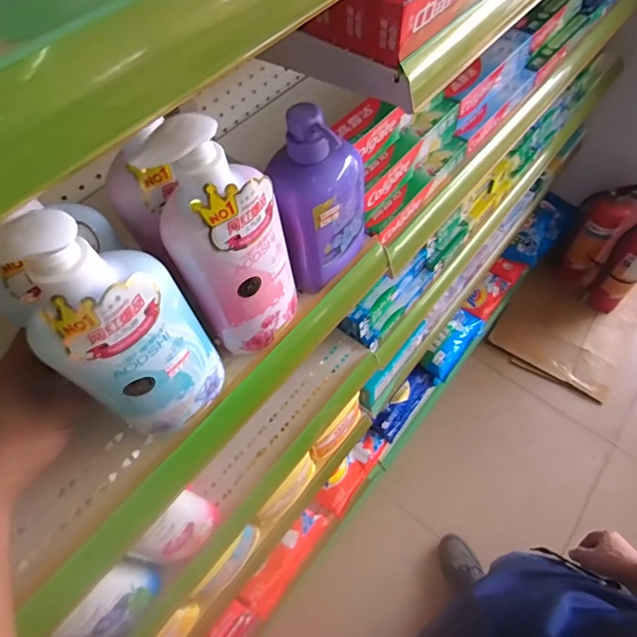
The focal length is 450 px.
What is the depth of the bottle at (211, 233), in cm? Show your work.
Opposite edges: (167, 120), (275, 337)
Real size ≈ 19.4 cm
Size in the image = sqrt((275 - 167)^2 + (337 - 120)^2) = 242 px
Depth = focal length * real size / size in the image = 450 * 19.4 / 242 = 36.1 cm
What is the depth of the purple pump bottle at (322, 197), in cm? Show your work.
Opposite edges: (295, 104), (339, 272)
Real size ≈ 16.6 cm
Size in the image = sqrt((339 - 295)^2 + (272 - 104)^2) = 174 px
Depth = focal length * real size / size in the image = 450 * 16.6 / 174 = 42.9 cm
